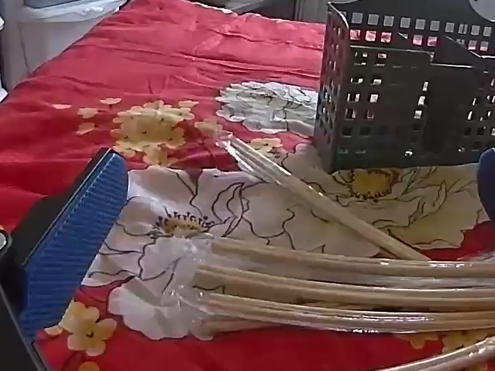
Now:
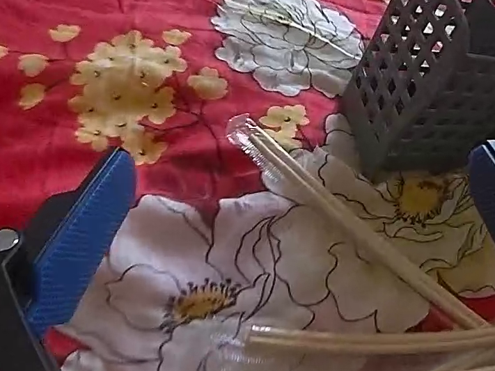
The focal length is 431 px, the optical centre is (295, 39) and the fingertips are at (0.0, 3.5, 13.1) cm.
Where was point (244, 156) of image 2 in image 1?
[228, 157]
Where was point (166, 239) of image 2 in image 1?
[163, 187]
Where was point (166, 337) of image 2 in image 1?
[150, 241]
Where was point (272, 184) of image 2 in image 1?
[247, 170]
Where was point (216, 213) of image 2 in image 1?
[199, 174]
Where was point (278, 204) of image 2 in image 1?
[248, 177]
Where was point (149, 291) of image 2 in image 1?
[144, 210]
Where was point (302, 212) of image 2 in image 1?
[269, 186]
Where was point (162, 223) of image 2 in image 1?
[162, 177]
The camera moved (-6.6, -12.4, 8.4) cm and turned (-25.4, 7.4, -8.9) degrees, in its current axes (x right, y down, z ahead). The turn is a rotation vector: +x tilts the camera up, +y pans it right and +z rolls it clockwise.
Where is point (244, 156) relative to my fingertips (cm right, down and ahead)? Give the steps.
In image 1: (228, 157)
Lens distortion: small
With the camera's turn undone = (228, 157) rotated by (25.4, -7.4, 8.9) degrees = (168, -53)
Parallax in y = -53 − 156 = -209 px
Pixels from centre = -53 − 39 = -92 px
Depth = (focal length × move down − pixels from centre × move ahead) ÷ parallax = (431 × (-12.4) − (-92) × 8.4) ÷ (-209) = (-5344.4 − (-772.8)) ÷ (-209) = -4571.6 ÷ (-209) = 21.9 cm
Right of the camera ≈ -2.7 cm
Down from the camera ≈ 6.1 cm
From the fingertips = (right, down, depth) − fingertips = (-2.7, 6.1, 21.9) − (0.0, 3.5, 13.1) = (-2.7, 2.6, 8.8) cm
If I closed now, would that point be between the fingertips? no
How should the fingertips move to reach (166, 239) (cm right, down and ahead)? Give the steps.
In image 1: (163, 187)
Lens distortion: large, but it has little effect on this depth
With the camera's turn undone = (163, 187) rotated by (25.4, -7.4, 8.9) degrees = (98, -34)
Parallax in y = -34 − 239 = -273 px
Pixels from centre = -34 − 39 = -73 px
Depth = (focal length × move down − pixels from centre × move ahead) ÷ parallax = (431 × (-12.4) − (-73) × 8.4) ÷ (-273) = (-5344.4 − (-613.2)) ÷ (-273) = -4731.2 ÷ (-273) = 17.3 cm
Right of the camera ≈ -5.8 cm
Down from the camera ≈ 9.1 cm
From the fingertips = (right, down, depth) − fingertips = (-5.8, 9.1, 17.3) − (0.0, 3.5, 13.1) = (-5.8, 5.6, 4.2) cm
If I closed now, would that point be between the fingertips? no
